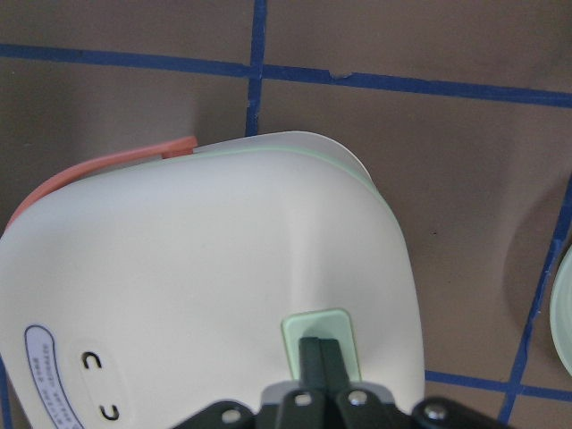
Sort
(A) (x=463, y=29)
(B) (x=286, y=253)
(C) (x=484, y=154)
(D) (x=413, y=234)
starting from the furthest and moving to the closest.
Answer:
(D) (x=413, y=234), (C) (x=484, y=154), (A) (x=463, y=29), (B) (x=286, y=253)

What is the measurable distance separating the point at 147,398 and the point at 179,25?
256mm

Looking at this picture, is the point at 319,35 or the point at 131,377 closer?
the point at 131,377

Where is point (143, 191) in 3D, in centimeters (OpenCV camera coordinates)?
(-5.7, -0.8, 15.9)

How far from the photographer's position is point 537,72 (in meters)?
0.286

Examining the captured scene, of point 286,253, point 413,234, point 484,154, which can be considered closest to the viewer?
point 286,253

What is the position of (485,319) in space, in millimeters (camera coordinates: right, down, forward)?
(160, 89, 340)

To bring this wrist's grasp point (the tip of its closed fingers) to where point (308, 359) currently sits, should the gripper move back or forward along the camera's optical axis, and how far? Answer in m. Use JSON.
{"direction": "back", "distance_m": 0.020}

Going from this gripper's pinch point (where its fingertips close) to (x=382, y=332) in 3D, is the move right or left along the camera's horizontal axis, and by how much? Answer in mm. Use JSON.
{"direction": "right", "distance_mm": 24}

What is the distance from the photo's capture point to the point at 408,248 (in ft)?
1.088

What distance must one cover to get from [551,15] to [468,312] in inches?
8.92

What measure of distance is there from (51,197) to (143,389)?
3.45 inches

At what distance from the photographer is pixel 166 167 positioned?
168 millimetres

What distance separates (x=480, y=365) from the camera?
352 millimetres

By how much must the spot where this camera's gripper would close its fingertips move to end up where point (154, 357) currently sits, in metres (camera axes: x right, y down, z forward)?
(-0.065, -0.002, 0.003)

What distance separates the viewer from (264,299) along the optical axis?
152 mm

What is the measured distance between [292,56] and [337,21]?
0.130 feet

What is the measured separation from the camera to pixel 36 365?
0.559ft

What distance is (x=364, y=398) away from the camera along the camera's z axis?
4.44 inches

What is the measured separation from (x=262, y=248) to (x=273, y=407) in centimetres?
5.3

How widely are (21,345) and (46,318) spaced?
2.1cm

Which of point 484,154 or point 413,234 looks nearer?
point 484,154

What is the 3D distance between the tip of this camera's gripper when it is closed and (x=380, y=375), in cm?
2.4

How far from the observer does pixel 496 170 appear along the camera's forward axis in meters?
0.307

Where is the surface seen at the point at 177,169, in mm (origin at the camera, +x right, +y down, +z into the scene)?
(-45, -17, 165)

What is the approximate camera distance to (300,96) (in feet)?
1.016

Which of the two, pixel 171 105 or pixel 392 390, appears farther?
pixel 171 105
